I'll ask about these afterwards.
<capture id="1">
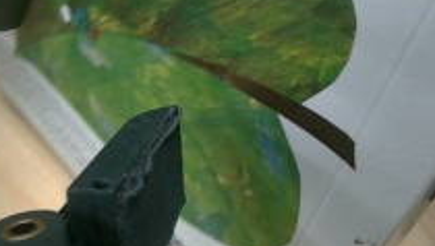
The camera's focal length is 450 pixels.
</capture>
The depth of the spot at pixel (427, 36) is 6 cm.
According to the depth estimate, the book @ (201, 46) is 10 cm from the camera.
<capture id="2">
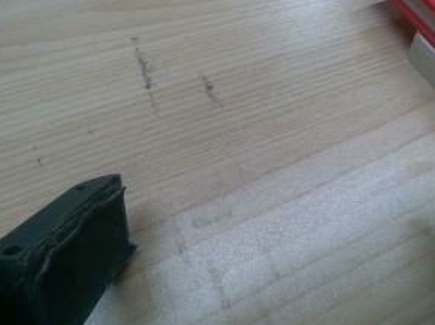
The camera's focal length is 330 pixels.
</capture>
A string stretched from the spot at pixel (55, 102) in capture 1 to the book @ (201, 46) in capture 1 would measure 11 cm.
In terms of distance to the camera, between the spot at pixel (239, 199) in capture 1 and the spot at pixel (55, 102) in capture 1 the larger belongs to the spot at pixel (55, 102) in capture 1.
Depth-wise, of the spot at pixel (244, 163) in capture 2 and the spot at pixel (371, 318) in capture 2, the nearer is the spot at pixel (371, 318) in capture 2.
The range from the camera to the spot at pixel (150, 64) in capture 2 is 13 cm.
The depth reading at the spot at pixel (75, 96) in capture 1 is 17 cm.
